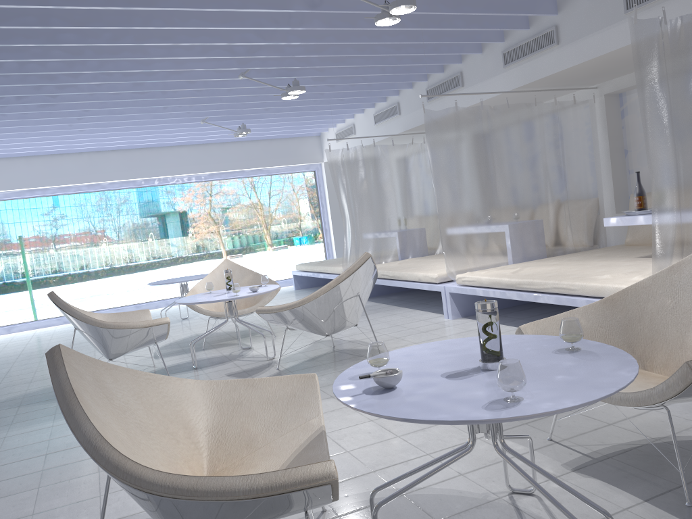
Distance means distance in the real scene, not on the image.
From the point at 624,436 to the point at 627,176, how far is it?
431cm

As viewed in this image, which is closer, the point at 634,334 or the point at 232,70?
the point at 634,334

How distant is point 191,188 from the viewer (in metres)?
11.1

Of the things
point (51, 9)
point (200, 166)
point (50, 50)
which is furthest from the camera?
point (200, 166)

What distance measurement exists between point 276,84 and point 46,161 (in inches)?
168

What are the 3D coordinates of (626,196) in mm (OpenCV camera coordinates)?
(2829, -637, 6039)

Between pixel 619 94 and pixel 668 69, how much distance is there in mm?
2925

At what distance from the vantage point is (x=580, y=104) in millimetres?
5912

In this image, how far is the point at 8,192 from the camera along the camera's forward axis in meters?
8.49

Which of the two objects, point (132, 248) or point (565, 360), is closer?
point (565, 360)

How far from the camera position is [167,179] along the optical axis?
9.33 metres

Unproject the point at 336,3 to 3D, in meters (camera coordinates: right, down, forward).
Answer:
(-0.06, -1.80, 4.21)

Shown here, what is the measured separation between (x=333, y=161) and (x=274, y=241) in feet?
15.4

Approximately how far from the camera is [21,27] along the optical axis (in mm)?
3773

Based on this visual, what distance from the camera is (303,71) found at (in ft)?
19.6

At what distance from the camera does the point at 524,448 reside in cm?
240

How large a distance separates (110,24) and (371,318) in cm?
338

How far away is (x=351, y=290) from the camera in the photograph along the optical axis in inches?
161

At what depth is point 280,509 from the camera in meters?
1.38

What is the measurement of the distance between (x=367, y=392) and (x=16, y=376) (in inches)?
189

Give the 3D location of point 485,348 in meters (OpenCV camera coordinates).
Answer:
(0.39, 0.25, 1.66)

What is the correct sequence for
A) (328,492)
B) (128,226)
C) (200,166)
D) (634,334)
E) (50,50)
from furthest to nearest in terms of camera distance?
(128,226) → (200,166) → (50,50) → (634,334) → (328,492)

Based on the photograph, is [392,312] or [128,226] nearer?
[392,312]
